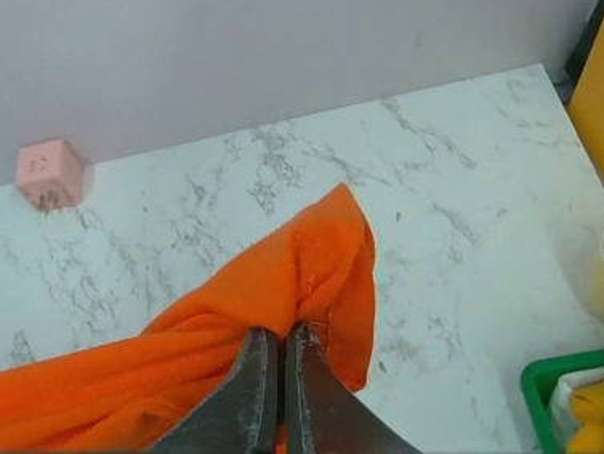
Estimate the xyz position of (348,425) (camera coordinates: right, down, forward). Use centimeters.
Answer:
(0.6, 2.7, 8.5)

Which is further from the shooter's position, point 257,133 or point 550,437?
point 257,133

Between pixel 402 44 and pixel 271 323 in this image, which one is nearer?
pixel 271 323

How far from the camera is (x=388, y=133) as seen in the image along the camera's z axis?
765 mm

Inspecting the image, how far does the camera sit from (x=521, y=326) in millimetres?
615

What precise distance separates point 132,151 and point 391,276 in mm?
376

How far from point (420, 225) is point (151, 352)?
1.863 feet

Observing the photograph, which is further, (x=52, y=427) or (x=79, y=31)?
(x=79, y=31)

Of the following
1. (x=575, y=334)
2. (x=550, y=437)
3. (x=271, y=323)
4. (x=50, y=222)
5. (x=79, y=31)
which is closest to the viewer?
(x=271, y=323)

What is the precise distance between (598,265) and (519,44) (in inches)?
12.98

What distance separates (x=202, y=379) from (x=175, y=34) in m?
0.58

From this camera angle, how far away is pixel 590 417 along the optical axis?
1.600 feet

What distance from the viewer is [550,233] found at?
0.66m

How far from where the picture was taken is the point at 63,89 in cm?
70.6

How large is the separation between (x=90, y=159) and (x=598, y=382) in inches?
24.92

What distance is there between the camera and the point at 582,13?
733 millimetres

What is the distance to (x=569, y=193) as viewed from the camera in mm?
684

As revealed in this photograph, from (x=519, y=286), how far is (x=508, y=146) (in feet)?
0.58

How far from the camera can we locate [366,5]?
0.68 meters

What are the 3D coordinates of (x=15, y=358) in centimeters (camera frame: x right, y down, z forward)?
(-31.9, 14.6, 68.2)

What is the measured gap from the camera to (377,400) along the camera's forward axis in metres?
0.60

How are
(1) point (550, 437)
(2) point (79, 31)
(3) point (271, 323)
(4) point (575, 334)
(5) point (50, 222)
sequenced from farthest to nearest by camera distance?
(5) point (50, 222) → (2) point (79, 31) → (4) point (575, 334) → (1) point (550, 437) → (3) point (271, 323)

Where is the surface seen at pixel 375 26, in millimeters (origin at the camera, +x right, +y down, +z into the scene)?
(82, -222, 703)
